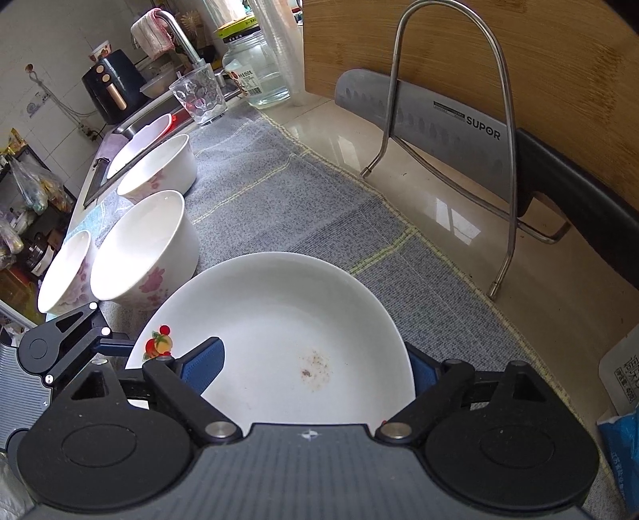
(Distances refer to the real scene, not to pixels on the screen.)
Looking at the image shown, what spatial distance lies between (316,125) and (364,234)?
189 mm

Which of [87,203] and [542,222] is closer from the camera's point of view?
[542,222]

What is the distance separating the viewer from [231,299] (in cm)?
19.3

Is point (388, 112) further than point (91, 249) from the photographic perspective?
No

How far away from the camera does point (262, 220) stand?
0.252 m

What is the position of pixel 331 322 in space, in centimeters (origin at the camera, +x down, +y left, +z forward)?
(2.7, -1.3, 16.5)

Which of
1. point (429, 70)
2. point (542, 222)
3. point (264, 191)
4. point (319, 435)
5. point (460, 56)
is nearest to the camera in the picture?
point (319, 435)

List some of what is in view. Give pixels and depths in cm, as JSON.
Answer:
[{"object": "tabletop mat", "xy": [280, 192], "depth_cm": 27.0}, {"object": "plate", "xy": [280, 320], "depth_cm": 18.3}]

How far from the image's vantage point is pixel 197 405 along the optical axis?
0.065 meters

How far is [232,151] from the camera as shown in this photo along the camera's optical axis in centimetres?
34.6

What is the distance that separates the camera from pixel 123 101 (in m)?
0.854

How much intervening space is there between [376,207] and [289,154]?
5.05 inches

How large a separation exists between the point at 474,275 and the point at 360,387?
9.8 centimetres

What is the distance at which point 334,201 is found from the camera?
23.7cm

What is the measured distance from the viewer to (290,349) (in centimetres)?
17.2

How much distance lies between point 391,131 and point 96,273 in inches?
10.70

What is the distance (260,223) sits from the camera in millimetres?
250

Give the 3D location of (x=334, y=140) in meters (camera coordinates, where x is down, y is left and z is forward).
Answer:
(-0.141, -0.027, 0.292)
